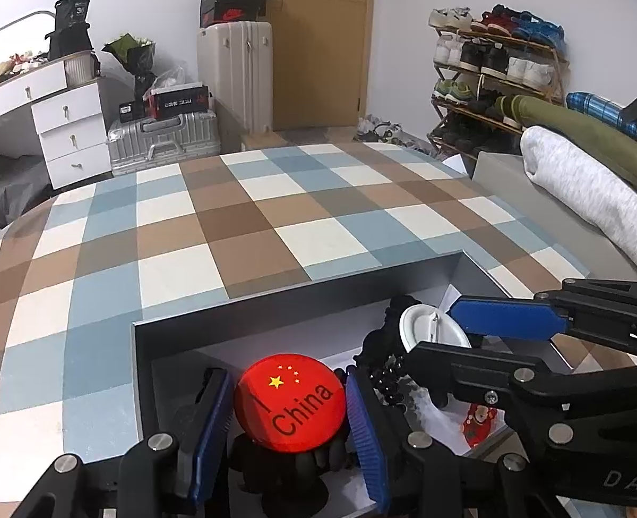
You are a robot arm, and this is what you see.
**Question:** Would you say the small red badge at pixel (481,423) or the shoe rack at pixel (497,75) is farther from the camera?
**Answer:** The shoe rack.

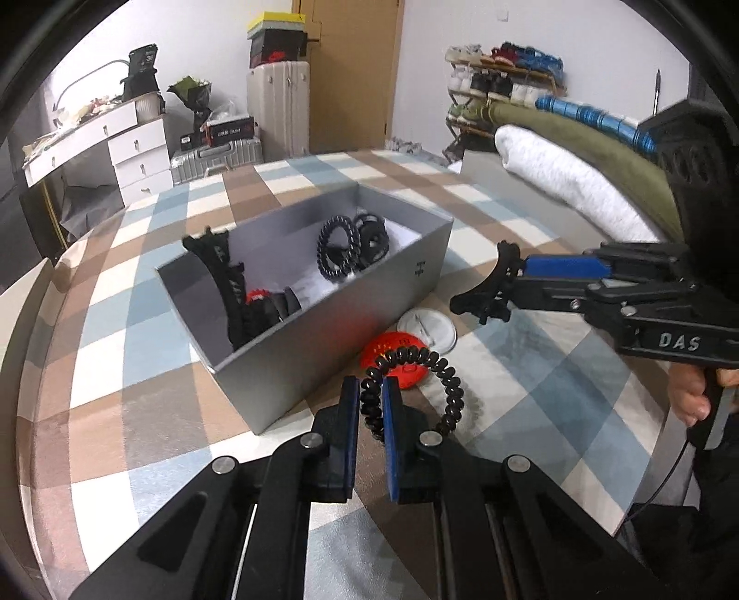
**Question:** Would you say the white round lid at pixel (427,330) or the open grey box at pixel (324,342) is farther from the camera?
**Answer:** The white round lid.

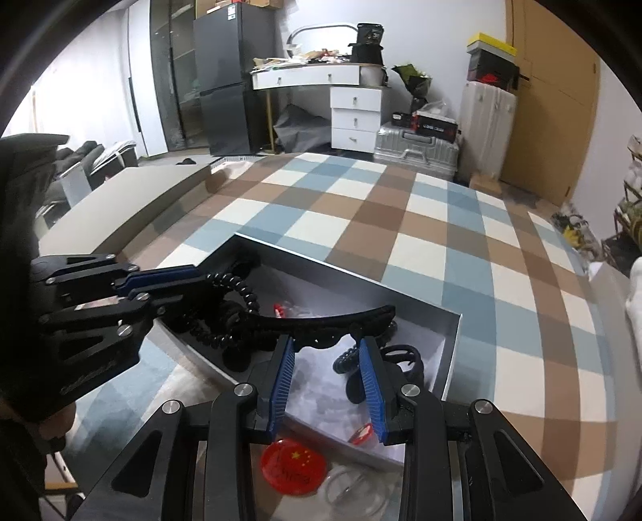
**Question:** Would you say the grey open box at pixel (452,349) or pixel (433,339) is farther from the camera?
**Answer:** Pixel (433,339).

